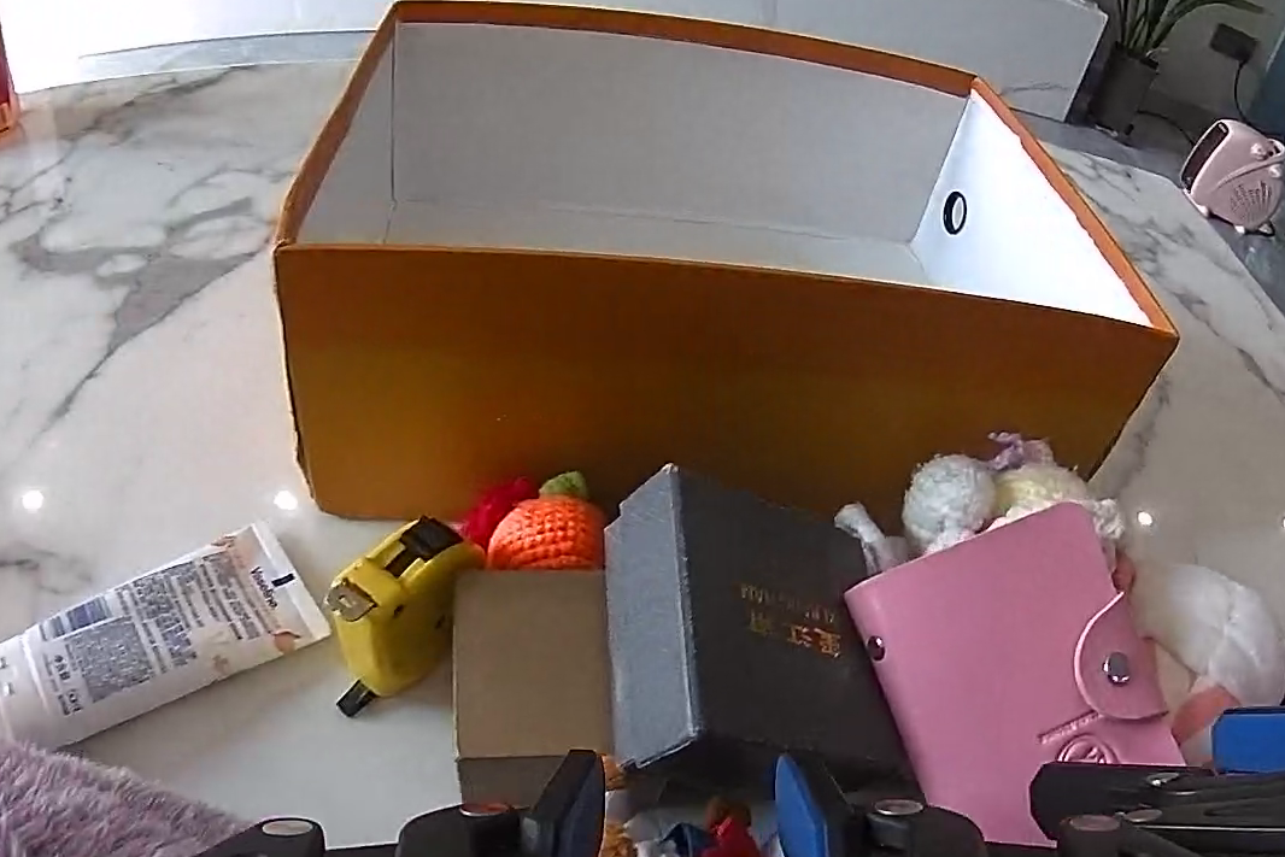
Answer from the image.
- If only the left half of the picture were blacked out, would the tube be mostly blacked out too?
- yes
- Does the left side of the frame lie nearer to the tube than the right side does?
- yes
